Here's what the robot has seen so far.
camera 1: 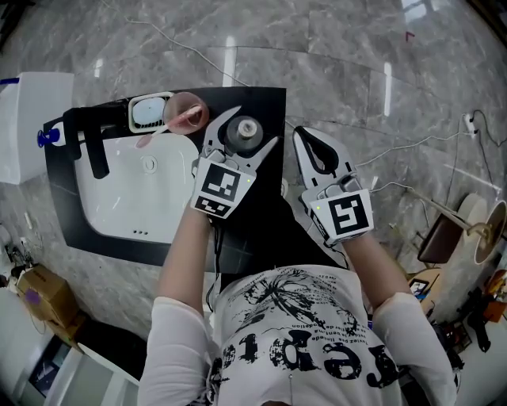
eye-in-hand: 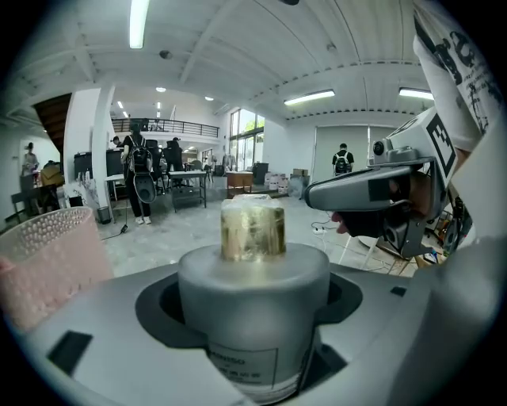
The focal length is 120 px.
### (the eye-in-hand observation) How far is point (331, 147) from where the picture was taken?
12.5 ft

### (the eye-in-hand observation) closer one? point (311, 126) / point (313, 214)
point (313, 214)

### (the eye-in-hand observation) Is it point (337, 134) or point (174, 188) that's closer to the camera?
point (174, 188)

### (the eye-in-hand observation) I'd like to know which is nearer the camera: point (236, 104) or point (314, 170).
point (236, 104)

